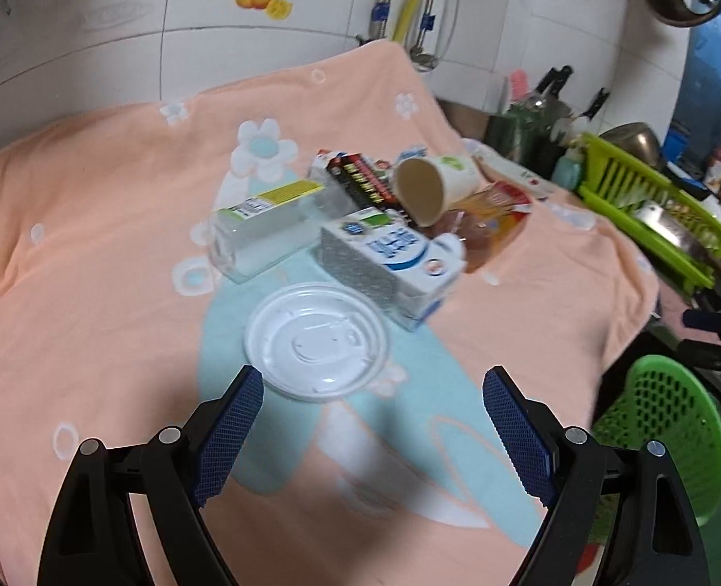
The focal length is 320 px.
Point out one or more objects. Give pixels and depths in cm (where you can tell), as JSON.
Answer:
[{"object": "paper cup", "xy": [435, 184], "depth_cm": 28.1}, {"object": "white plastic lid", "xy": [317, 341], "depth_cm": 21.9}, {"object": "dark carton", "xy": [366, 179], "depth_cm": 30.8}, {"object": "peach cloth", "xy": [88, 241]}, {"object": "clear box", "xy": [263, 228]}, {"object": "blue-white milk carton", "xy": [396, 267], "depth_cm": 22.7}]

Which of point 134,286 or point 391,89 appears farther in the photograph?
point 391,89

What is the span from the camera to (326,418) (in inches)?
6.97

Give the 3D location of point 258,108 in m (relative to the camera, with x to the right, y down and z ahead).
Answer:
(-0.141, -0.250, 0.364)

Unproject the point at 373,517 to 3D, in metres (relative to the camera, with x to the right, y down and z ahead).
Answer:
(0.005, 0.117, 0.135)

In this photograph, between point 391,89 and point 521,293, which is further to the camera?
point 391,89

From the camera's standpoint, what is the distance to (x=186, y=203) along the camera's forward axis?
32.4cm

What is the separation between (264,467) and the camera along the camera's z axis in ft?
0.48

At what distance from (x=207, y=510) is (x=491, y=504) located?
0.16 metres

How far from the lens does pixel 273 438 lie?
0.16 metres

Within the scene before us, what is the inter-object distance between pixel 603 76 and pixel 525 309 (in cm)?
81.0

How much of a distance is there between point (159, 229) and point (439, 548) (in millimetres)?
368

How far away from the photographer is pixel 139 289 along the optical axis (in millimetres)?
226

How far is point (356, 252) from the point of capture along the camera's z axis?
23.6 centimetres

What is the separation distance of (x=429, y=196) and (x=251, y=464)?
27.0cm

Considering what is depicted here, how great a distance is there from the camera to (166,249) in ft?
0.88

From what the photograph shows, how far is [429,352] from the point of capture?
225mm

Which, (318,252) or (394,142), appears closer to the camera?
(318,252)
